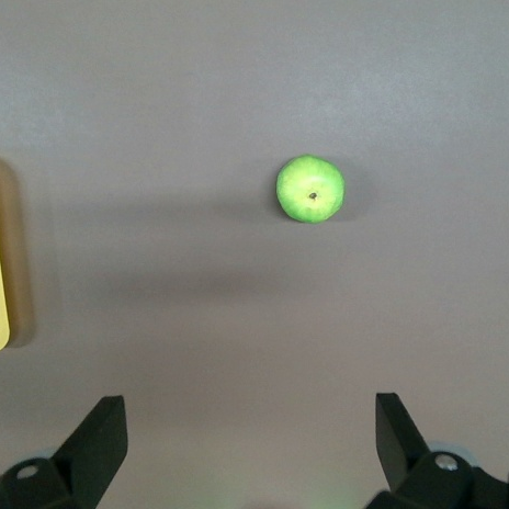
The fingertips will meet the apple at x=309, y=187 after a gripper-frame move of 4.7 cm to the right, 9.0 cm up and 30.9 cm forward.
